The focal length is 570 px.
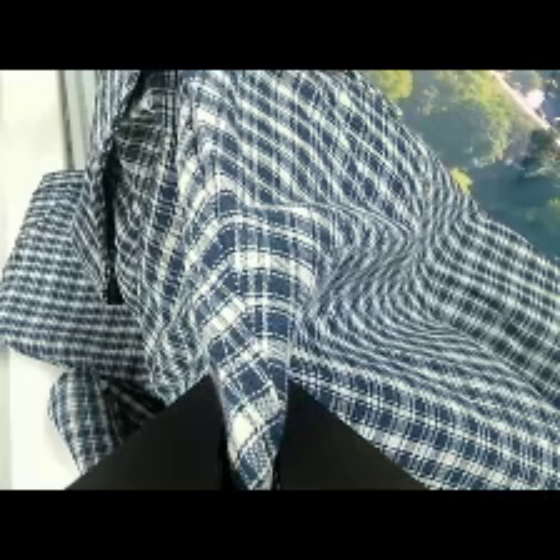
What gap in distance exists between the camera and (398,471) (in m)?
0.097

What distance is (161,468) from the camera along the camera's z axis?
0.106m

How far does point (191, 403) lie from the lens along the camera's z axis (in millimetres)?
123

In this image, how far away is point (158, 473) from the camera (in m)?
0.105

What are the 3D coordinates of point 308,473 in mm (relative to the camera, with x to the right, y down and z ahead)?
(11, 27, 97)

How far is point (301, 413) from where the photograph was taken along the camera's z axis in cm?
11.6

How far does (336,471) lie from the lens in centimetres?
9.6

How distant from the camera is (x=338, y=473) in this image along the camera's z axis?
0.315 ft

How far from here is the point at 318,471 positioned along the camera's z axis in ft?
0.317

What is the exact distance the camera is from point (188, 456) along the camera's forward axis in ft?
0.361
